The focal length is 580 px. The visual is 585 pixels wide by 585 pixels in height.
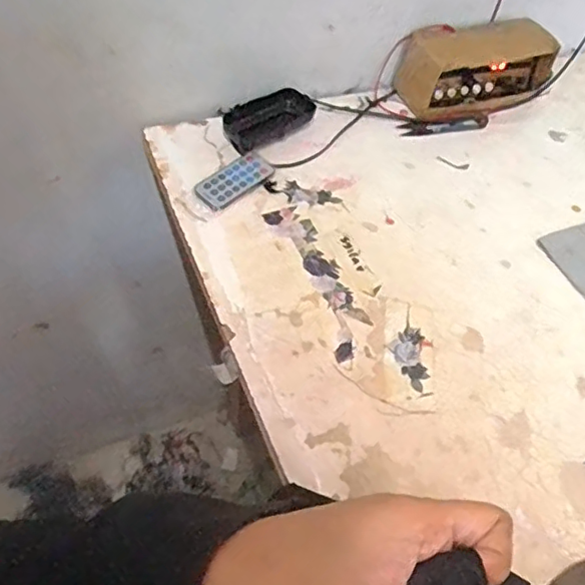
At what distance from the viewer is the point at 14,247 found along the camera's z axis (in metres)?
0.69

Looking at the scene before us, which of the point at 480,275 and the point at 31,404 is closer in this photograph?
the point at 480,275

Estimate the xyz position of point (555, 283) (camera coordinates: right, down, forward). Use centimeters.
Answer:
(25.7, -0.8, 56.8)

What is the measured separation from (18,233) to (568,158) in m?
0.65

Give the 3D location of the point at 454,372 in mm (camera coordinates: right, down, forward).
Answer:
(140, 69, 501)

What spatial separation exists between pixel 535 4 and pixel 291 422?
0.60 m

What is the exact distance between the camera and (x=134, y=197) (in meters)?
0.72

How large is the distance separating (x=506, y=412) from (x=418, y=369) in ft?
0.26

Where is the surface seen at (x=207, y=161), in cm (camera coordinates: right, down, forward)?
(-9.0, -13.8, 61.4)

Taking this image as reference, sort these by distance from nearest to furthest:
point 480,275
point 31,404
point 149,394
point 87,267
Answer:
point 480,275, point 87,267, point 31,404, point 149,394

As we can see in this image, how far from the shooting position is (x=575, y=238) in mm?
595

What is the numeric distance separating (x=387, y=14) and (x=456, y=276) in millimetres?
308

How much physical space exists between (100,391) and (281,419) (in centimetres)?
65.0

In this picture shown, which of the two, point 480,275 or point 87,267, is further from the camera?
point 87,267

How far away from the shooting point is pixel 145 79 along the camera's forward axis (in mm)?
598

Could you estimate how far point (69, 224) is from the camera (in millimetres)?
702

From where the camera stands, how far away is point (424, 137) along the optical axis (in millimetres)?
675

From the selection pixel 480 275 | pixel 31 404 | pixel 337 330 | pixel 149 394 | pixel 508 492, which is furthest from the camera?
pixel 149 394

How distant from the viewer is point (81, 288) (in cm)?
81.6

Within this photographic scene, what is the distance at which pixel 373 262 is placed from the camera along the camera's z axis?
22.12 inches

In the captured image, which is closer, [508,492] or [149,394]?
[508,492]

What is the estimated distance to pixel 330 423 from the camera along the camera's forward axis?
46.4 cm

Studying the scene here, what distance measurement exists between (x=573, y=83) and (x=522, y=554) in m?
0.61
